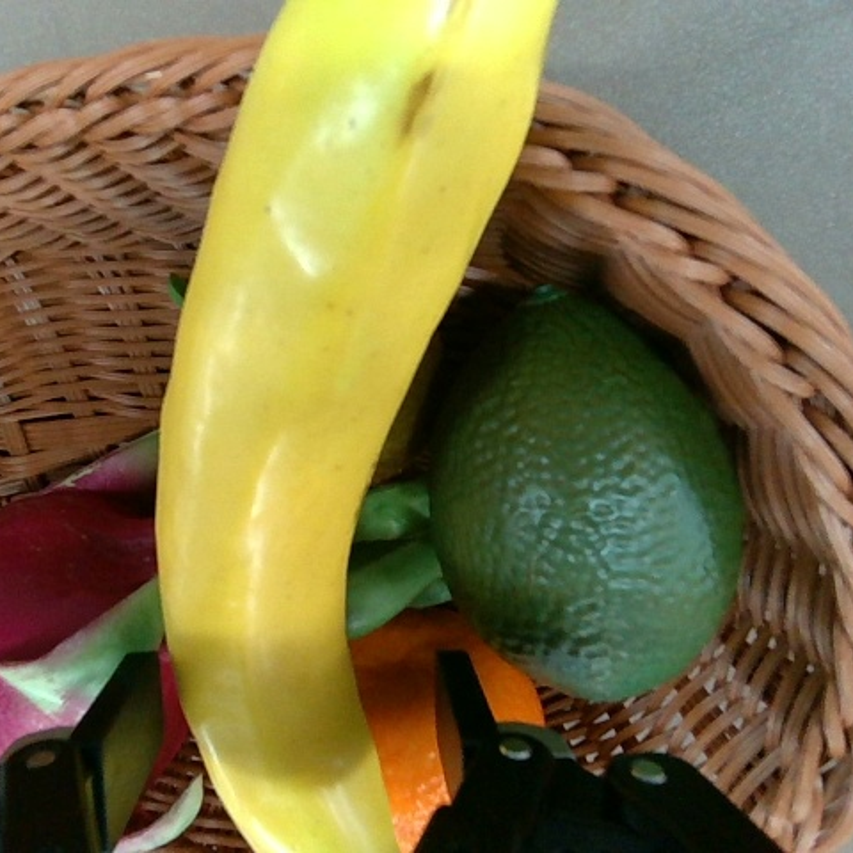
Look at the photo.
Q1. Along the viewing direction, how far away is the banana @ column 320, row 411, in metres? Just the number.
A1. 0.104

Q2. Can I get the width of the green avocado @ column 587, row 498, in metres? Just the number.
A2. 0.070

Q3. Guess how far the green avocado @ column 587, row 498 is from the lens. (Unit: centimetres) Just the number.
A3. 12.5

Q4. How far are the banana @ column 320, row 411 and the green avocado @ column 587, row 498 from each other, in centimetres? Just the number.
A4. 5.4

